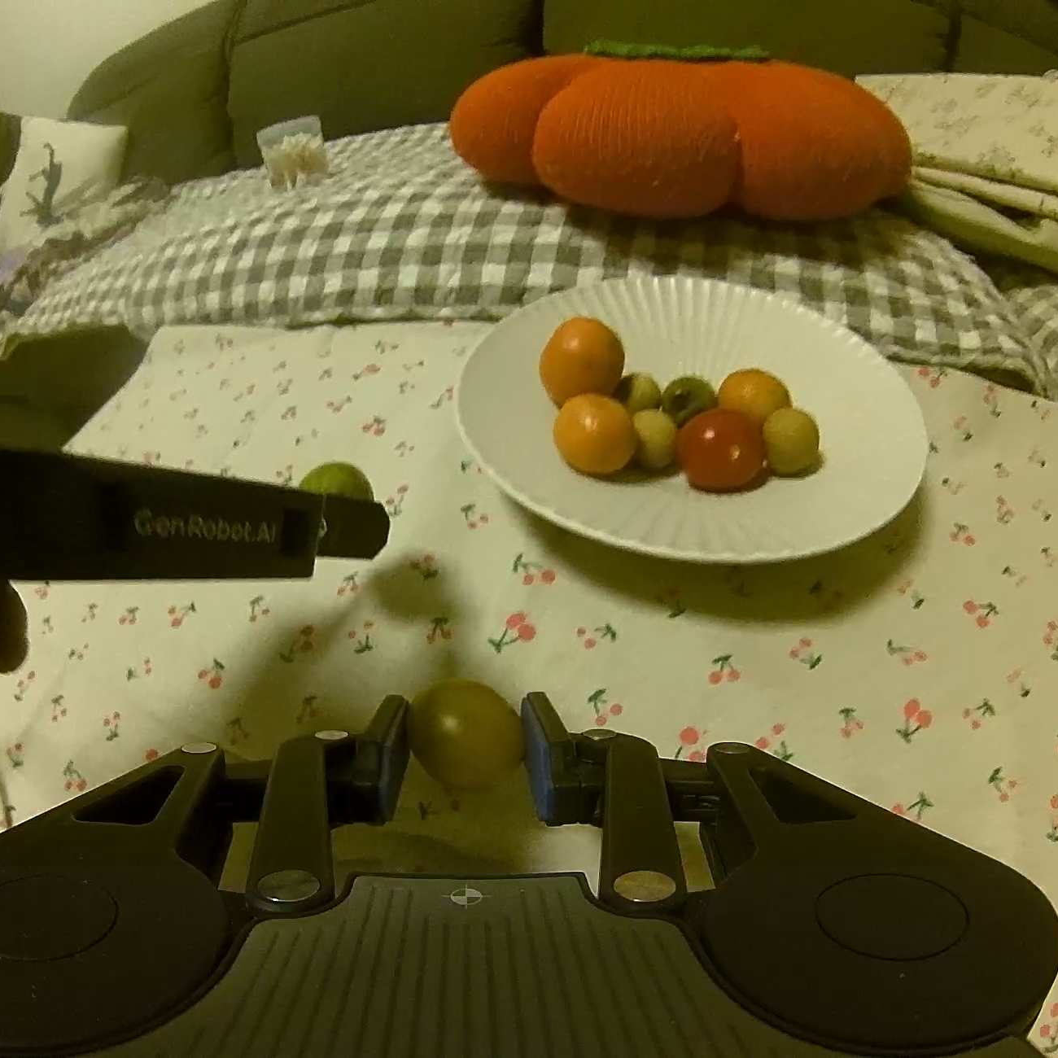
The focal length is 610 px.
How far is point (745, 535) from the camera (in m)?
0.196
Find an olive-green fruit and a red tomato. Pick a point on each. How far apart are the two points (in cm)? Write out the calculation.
Olive-green fruit: pixel (465, 732), depth ~ 12.8 cm
Red tomato: pixel (720, 449), depth ~ 22.3 cm
Offset in the image plane ~ 12.9 cm
Depth offset = 22.3 - 12.8 = 9.5 cm
Distance = sqrt(offset in the image plane**2 + depth offset**2) = sqrt(12.9**2 + 9.5**2) = 16.0 cm
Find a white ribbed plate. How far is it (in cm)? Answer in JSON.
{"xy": [833, 383], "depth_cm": 24.7}
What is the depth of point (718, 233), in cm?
32.4
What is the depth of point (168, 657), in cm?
24.1
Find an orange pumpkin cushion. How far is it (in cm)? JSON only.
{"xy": [679, 138], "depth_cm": 26.6}
